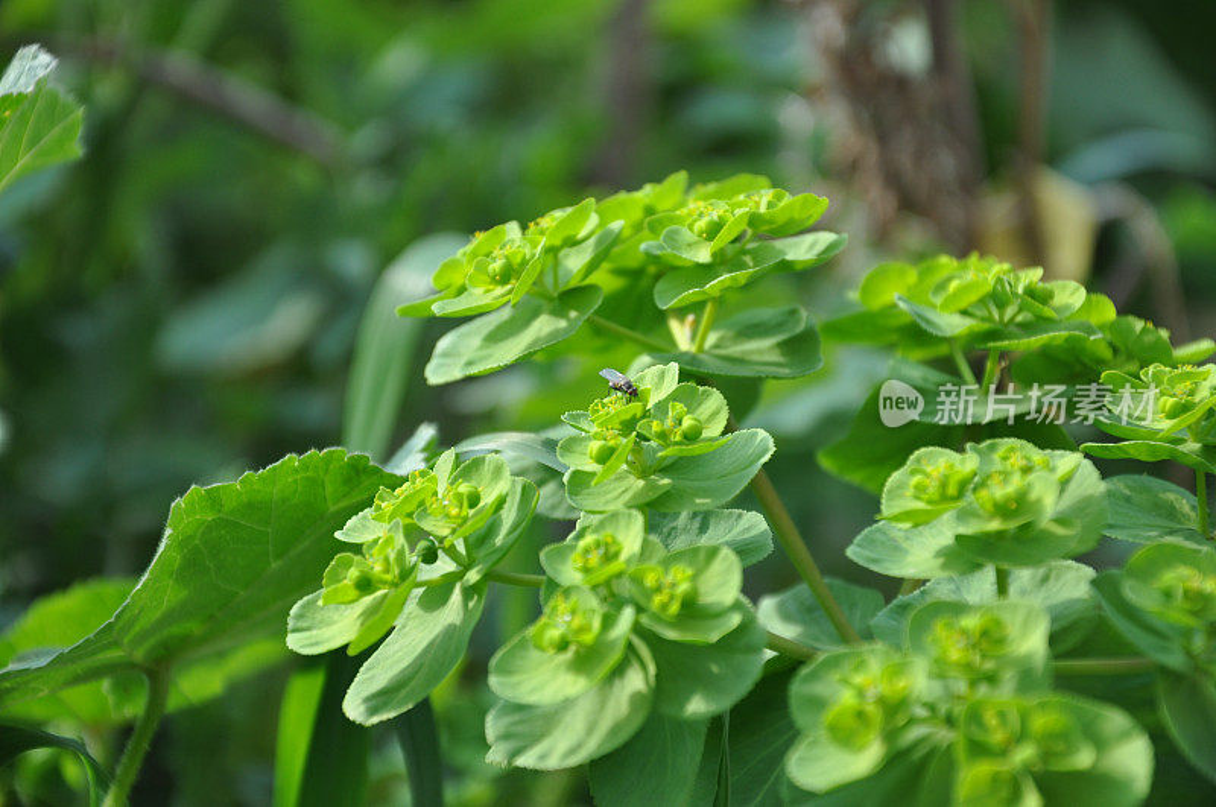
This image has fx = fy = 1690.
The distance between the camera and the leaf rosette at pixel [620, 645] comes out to 0.18 metres.
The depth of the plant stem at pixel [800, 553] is 0.21 metres.
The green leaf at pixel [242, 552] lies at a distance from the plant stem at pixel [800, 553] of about 0.08 metres.
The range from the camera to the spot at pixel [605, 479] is 0.20 metres.
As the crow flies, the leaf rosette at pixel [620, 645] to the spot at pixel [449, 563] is 0.03 metres.
